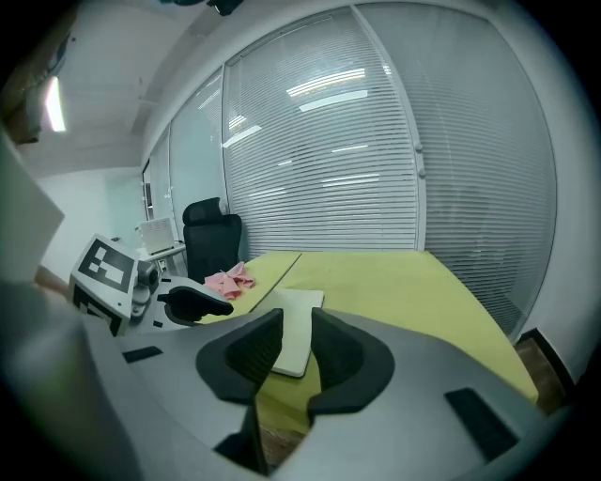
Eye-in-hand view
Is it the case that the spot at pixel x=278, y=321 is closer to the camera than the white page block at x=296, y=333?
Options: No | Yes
Yes
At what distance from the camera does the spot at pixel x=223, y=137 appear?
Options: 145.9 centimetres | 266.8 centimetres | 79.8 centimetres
79.8 centimetres
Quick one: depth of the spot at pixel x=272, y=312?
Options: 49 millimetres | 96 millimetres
96 millimetres
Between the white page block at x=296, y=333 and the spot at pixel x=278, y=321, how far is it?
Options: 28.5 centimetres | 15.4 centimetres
15.4 centimetres
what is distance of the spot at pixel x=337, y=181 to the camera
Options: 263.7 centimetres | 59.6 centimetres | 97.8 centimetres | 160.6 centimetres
59.6 centimetres
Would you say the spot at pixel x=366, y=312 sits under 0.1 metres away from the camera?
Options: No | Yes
No
